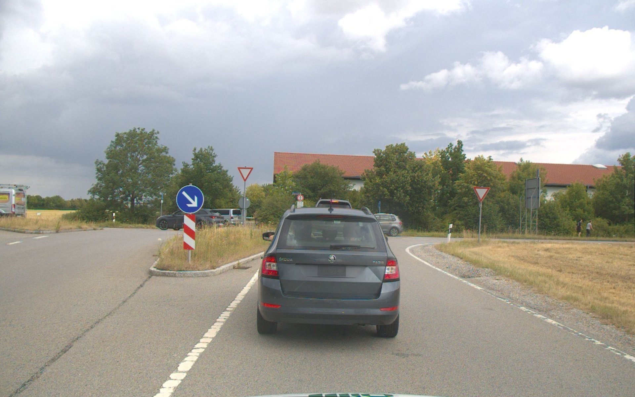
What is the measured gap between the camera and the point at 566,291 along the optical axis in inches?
430

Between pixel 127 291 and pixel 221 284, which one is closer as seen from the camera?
pixel 127 291

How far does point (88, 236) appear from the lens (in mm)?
22564

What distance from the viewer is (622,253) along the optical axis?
891 inches

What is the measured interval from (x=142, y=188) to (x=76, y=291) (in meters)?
39.4

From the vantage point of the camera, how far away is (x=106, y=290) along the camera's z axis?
9.15 metres

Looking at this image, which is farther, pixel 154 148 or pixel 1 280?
pixel 154 148

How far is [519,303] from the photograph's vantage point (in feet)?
29.8

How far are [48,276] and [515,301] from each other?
8928 millimetres

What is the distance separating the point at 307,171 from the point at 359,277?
5304 cm

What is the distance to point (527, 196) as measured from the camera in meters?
46.2

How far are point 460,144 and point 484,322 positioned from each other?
180 feet

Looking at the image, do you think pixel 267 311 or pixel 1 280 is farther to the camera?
pixel 1 280

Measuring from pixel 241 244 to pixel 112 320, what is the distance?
10212 millimetres

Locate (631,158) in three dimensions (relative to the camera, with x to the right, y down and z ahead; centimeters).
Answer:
(3081, -347, 5323)

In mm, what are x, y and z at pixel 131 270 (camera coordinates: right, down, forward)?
(-4129, 1557, 11556)

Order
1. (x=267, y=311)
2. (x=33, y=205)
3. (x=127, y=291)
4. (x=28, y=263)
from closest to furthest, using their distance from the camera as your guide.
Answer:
(x=267, y=311) → (x=127, y=291) → (x=28, y=263) → (x=33, y=205)

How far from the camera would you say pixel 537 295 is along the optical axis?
10.2 metres

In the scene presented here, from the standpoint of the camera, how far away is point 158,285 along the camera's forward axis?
31.7ft

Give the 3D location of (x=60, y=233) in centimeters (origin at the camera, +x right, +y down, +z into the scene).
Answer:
(-1178, 163, 2400)

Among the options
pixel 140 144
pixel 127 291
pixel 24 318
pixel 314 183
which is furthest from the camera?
pixel 314 183

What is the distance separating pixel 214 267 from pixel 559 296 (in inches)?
272

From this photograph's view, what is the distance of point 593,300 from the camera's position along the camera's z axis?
964 cm
